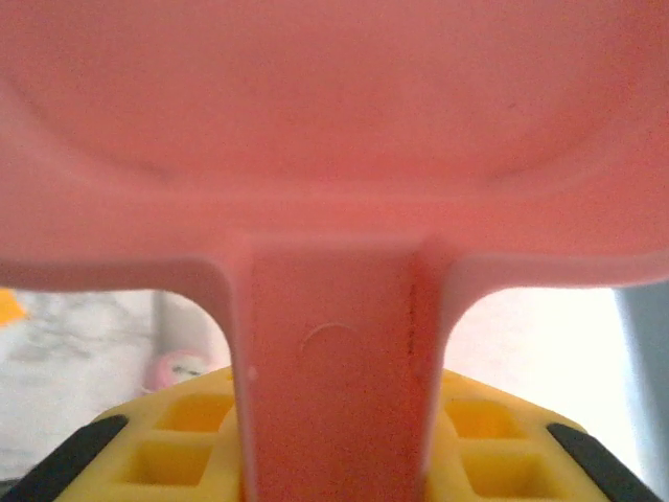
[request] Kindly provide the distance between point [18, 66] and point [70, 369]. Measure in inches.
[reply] About 23.3 inches.
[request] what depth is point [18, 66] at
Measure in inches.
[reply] That's 2.8 inches.
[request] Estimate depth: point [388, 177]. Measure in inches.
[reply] Depth: 2.9 inches.
